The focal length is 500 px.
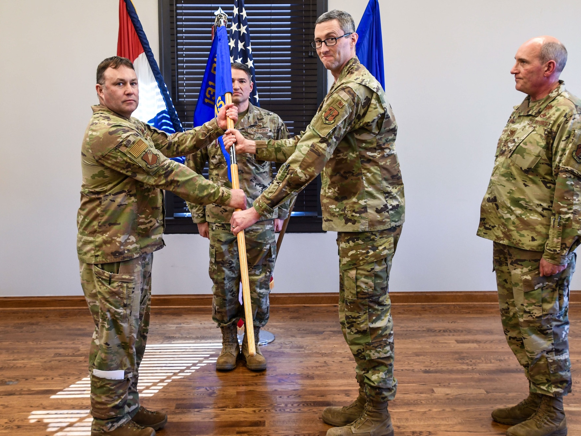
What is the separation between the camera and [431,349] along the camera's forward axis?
3062 millimetres

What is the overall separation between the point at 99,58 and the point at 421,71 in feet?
8.08

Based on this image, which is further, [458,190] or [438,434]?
[458,190]

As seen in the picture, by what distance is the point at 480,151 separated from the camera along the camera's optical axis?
3.91m

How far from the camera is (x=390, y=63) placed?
3.84 m

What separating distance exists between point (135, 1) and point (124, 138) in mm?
2367

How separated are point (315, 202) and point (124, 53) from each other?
1763 millimetres

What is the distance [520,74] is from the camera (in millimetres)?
2126

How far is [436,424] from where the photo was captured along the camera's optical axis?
7.21 feet

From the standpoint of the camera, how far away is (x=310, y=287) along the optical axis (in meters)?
4.03

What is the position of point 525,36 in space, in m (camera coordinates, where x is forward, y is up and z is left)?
(3.80, 1.41, -1.82)

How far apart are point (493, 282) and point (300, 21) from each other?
2.58 metres

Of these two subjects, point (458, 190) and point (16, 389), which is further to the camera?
point (458, 190)

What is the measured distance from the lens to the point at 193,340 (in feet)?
10.9

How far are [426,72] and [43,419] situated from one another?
3375 mm

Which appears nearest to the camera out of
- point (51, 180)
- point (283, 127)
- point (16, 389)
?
point (16, 389)

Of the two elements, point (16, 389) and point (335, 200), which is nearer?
point (335, 200)

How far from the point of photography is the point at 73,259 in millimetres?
3965

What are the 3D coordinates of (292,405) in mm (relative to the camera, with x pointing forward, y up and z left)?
(2397, -905, -8)

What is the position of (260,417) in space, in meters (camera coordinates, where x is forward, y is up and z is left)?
(2.29, -0.92, 0.14)

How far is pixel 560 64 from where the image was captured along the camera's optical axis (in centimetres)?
208

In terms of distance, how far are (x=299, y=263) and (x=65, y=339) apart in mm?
1760

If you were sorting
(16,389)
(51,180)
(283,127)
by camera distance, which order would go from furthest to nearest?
(51,180), (283,127), (16,389)
